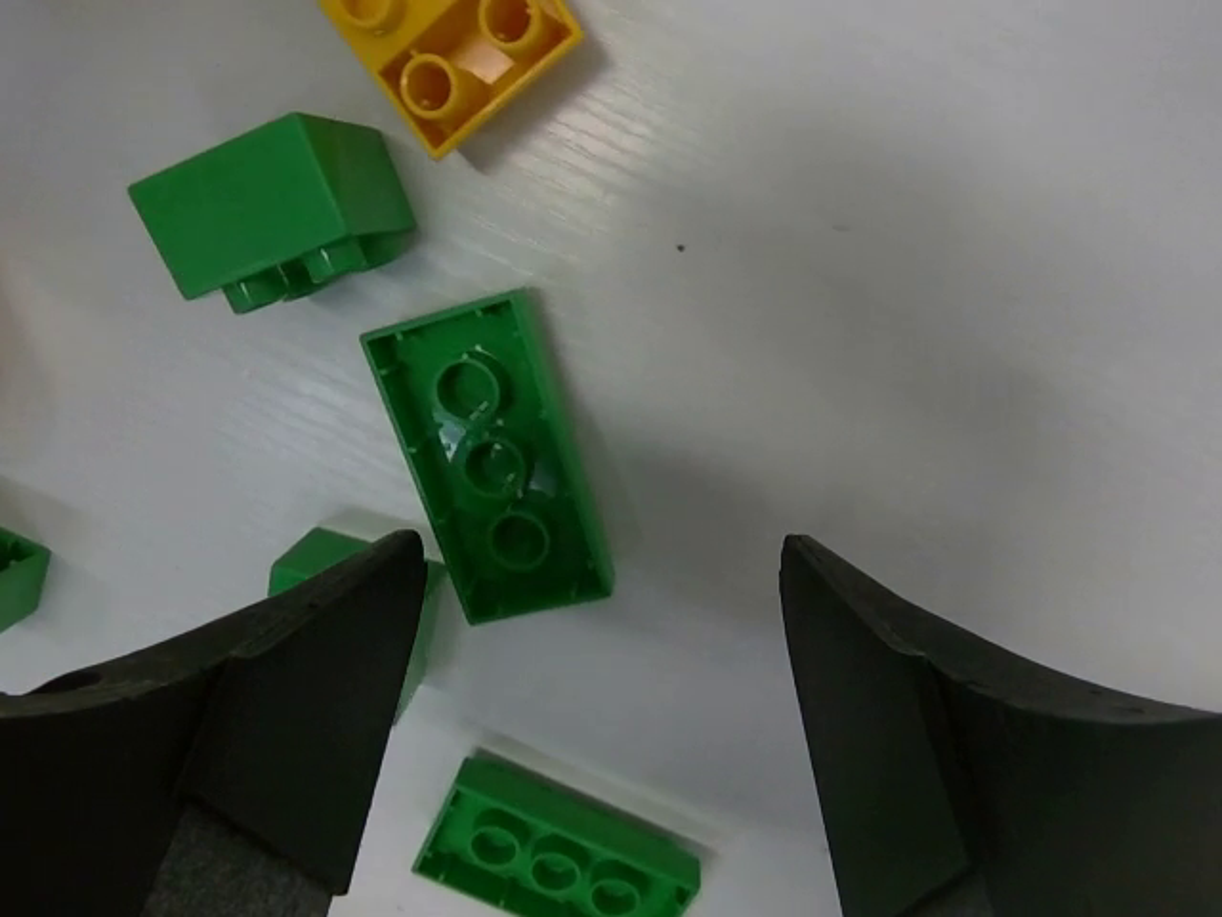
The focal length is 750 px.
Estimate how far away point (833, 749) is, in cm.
11.0
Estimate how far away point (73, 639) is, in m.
0.183
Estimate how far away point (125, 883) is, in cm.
6.7
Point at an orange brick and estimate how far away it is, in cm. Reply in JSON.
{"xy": [451, 58], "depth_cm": 12.0}
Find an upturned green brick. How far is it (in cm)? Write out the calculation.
Location: (487, 459)
Endpoints: (446, 310), (544, 610)
Apparent size = √((544 - 446)² + (610 - 310)²) = 316 px
Actual size ≈ 6.2 cm
Depth = focal length × actual size / apparent size = 750 × 6.2 / 316 = 14.7 cm
